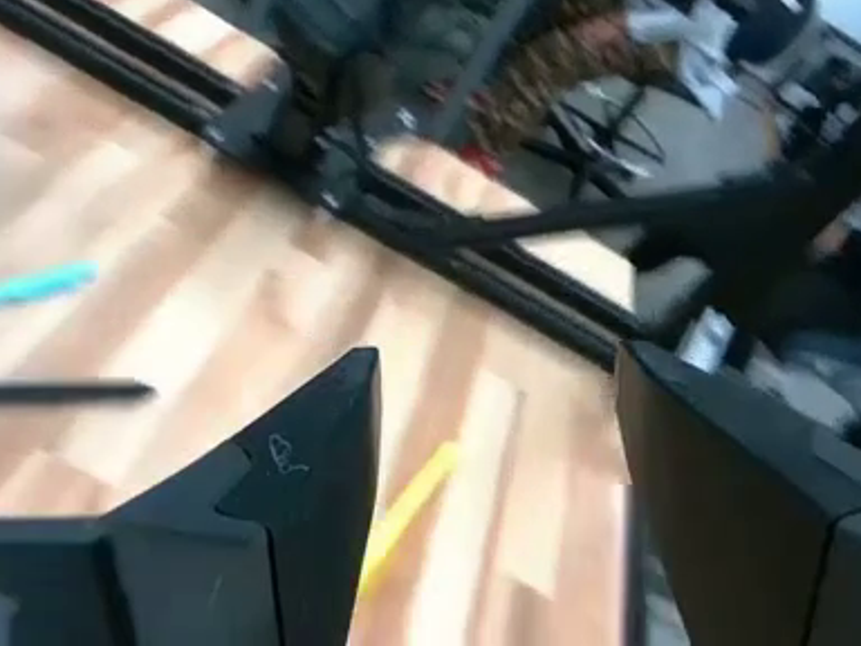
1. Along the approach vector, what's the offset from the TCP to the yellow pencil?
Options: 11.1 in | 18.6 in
11.1 in
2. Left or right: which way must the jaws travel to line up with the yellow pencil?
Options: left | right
left
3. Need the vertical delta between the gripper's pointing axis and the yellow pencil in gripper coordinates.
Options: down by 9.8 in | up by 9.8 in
down by 9.8 in
